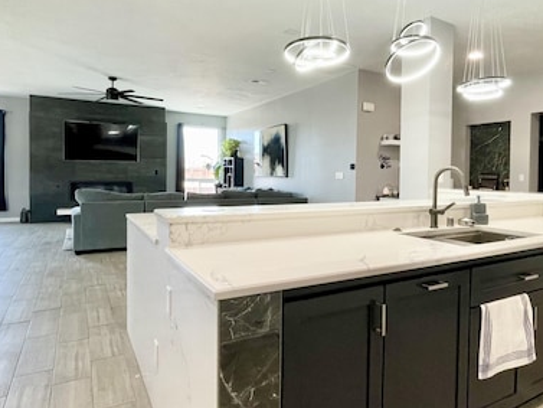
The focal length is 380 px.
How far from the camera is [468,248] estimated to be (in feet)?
5.38

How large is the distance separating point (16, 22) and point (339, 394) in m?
5.10

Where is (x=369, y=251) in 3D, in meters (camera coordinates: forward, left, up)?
(1.58, -0.43, -0.20)

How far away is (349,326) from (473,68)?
17.5 ft

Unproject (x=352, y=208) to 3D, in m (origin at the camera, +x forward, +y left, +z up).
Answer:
(2.13, -0.48, -0.02)

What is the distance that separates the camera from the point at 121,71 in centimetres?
647

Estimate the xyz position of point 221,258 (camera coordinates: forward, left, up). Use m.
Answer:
(1.45, 0.18, -0.20)

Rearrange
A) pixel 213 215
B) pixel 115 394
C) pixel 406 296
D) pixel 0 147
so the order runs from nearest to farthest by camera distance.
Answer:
pixel 406 296 < pixel 213 215 < pixel 115 394 < pixel 0 147

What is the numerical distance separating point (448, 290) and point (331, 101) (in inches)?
204

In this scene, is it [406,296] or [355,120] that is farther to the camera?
[355,120]

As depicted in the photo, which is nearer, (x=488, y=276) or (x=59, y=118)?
(x=488, y=276)

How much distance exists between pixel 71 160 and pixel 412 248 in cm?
942

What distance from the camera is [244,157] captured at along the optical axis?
9952mm

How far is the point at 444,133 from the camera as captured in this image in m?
3.84

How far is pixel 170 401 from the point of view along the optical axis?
1694 millimetres

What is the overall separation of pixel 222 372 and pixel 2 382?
6.56ft

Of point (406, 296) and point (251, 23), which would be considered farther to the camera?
point (251, 23)

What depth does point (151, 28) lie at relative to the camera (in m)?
4.38

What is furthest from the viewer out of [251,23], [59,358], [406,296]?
[251,23]

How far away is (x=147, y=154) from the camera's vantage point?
999 centimetres

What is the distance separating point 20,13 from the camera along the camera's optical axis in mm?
4124

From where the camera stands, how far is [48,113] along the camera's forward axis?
9.10 m

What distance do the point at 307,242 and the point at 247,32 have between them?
11.2 feet
